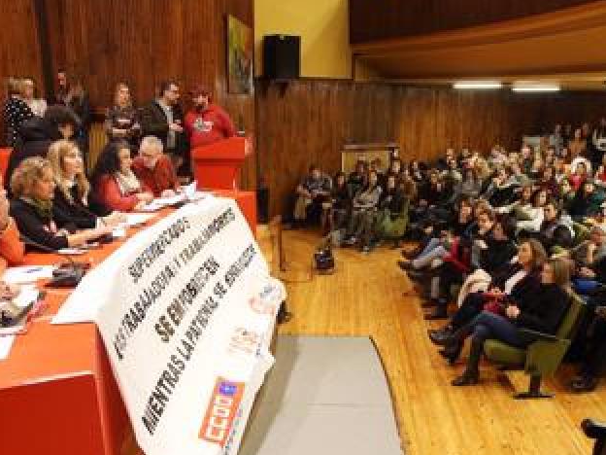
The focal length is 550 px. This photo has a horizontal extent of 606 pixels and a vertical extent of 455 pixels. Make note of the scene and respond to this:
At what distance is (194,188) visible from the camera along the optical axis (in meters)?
4.74

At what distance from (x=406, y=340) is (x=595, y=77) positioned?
5141mm

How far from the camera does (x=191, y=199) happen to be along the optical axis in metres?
4.20

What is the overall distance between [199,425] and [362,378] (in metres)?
1.84

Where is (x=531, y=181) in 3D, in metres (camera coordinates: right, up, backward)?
(3.48, 0.69, -8.18)

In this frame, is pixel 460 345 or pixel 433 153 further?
pixel 433 153

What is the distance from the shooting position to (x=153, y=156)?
455 cm

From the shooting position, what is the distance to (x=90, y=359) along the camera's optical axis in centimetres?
165

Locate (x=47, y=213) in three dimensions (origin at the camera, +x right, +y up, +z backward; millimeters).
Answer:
(-1411, 68, -3256)

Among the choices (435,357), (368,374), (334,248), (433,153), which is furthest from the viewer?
(433,153)

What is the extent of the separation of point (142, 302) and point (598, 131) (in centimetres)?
1296

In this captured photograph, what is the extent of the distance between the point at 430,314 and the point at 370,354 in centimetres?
148

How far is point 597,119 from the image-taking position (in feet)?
43.0

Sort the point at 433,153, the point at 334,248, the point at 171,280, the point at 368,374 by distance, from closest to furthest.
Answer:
the point at 171,280, the point at 368,374, the point at 334,248, the point at 433,153

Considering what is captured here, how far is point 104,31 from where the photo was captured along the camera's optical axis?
7.09 metres

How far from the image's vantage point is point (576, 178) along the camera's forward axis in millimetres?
8251

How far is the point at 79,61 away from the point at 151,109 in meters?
1.76

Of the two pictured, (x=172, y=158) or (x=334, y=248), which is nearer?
(x=172, y=158)

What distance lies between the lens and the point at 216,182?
5.70 m

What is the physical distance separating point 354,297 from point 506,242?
187 cm

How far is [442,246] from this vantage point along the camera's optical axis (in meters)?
5.78

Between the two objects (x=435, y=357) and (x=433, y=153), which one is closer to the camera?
(x=435, y=357)

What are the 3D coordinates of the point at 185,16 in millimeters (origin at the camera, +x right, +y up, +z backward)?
(-1372, 2523, -7026)
